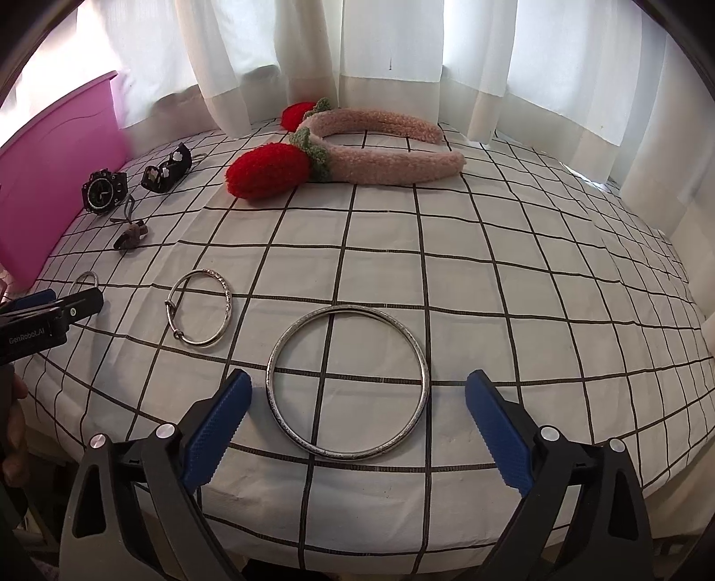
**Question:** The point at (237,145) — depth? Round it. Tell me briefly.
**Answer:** The point at (237,145) lies at roughly 26 cm from the camera.

